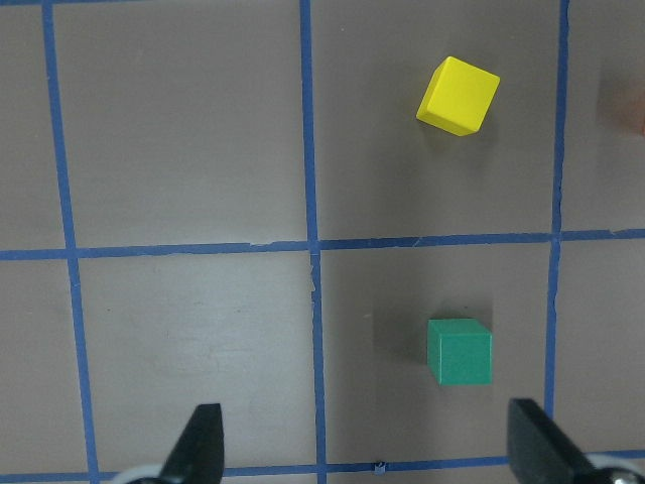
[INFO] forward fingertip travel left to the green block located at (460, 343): 26 cm
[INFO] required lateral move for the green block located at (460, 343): Right
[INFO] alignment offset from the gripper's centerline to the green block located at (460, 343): Right 11 cm, down 6 cm
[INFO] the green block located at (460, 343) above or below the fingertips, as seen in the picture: Above
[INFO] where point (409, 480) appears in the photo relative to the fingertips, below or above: Below
